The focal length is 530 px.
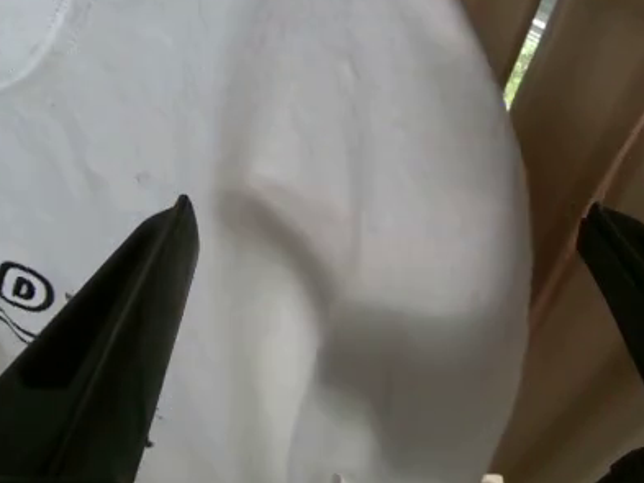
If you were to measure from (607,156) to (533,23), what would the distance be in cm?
19.4

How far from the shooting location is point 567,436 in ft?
3.102

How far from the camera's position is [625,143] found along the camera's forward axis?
0.625 m

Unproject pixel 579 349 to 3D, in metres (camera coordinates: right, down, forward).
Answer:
(0.421, 0.176, 0.834)

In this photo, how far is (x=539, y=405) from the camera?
0.979 m

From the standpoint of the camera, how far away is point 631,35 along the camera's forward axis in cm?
57.7

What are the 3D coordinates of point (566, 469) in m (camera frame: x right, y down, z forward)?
(0.454, 0.423, 0.947)

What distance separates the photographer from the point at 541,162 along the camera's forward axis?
0.725m

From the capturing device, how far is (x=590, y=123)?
66.5 centimetres

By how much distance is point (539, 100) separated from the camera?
2.187ft

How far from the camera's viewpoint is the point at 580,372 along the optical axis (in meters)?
0.870

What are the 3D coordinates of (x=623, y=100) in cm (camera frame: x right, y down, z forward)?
(36.8, -17.2, 61.8)

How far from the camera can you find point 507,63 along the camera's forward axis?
69.1cm
